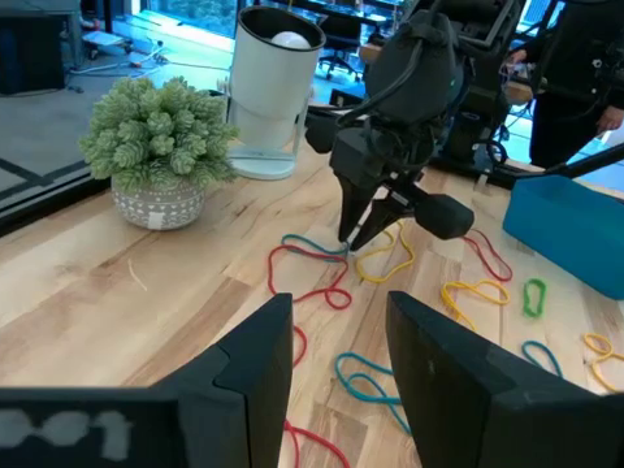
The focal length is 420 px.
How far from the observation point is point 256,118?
0.546 meters

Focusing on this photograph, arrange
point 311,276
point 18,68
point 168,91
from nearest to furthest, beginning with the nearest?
point 168,91, point 311,276, point 18,68

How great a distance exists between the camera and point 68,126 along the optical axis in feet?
8.429

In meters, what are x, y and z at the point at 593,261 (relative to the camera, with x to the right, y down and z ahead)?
(0.329, 0.033, 0.493)

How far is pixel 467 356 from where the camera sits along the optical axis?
2.77 inches

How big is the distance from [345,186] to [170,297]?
0.200m

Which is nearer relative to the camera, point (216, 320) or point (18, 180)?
point (216, 320)

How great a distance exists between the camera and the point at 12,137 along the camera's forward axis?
91.02 inches

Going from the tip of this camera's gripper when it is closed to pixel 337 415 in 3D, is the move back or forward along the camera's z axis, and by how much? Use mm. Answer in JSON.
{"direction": "forward", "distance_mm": 180}

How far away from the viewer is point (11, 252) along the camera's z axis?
1.191 feet

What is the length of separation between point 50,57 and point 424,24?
3487 millimetres

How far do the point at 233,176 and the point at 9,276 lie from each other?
0.699 ft

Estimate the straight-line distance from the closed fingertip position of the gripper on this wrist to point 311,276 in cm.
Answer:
30.6

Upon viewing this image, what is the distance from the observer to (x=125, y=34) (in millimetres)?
4370

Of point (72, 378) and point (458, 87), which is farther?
point (458, 87)

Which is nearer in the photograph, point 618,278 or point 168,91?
point 168,91

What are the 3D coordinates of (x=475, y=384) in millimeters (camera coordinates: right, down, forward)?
(25, 23, 63)

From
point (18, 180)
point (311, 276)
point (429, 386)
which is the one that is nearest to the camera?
point (429, 386)

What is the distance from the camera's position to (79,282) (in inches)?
13.71

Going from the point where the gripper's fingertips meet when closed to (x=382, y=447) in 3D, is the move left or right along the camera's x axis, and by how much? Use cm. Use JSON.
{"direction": "right", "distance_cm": 3.8}

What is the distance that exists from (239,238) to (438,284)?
0.707 feet

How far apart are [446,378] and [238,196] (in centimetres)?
47.1

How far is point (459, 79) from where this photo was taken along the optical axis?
1.124ft

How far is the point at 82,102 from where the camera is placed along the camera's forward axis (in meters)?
2.948

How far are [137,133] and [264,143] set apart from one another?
23.4 centimetres

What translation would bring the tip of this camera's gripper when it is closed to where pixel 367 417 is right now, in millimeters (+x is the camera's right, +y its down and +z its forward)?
(30, 108, 182)

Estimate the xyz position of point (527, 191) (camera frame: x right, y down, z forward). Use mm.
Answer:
(277, -54, 544)
